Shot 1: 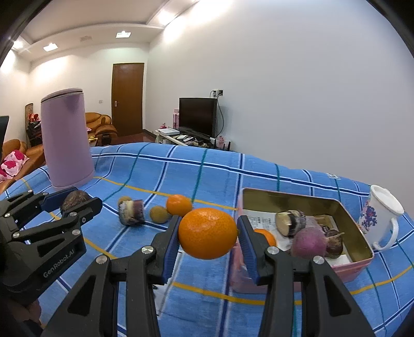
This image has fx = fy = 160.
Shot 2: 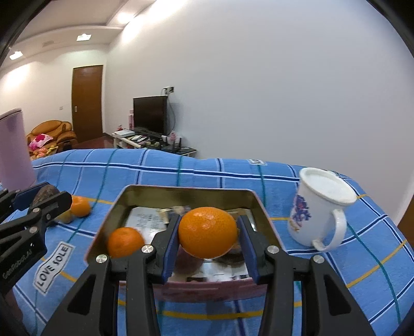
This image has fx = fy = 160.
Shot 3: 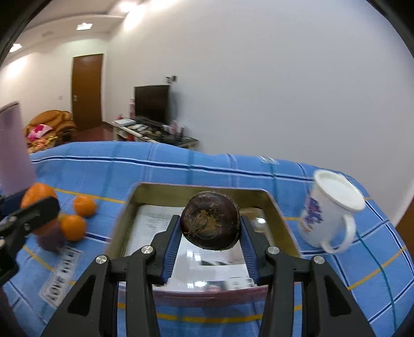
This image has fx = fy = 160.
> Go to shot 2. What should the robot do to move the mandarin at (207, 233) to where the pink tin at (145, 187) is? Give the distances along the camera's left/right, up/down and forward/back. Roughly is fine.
10 centimetres to the left, 2 centimetres up, 14 centimetres forward.
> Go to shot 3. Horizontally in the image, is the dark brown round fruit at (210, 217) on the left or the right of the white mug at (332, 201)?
Left.
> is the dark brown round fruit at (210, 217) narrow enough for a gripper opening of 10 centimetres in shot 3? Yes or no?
Yes.
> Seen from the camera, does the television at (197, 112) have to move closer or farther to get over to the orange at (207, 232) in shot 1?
Closer.
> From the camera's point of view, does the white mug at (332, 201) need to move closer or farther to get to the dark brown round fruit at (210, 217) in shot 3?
Closer.
